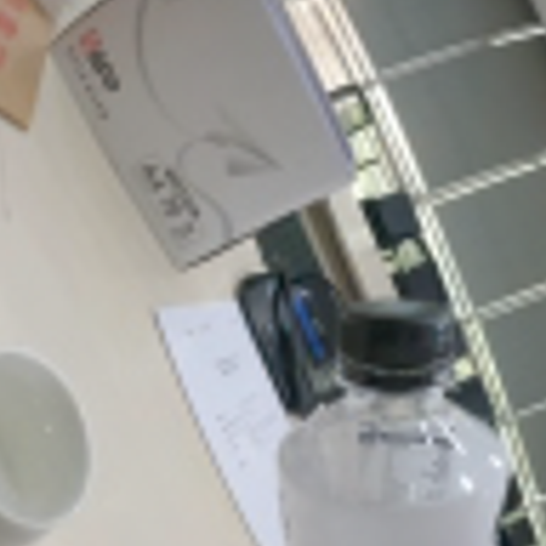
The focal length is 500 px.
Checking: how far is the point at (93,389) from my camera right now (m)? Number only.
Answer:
0.361
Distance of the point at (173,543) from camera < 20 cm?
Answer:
No
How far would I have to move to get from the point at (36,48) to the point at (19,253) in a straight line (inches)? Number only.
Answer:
9.8
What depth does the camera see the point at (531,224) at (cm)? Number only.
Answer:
479.8
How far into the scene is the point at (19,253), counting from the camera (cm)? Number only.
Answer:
34.4
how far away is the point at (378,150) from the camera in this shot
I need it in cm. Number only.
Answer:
506.1
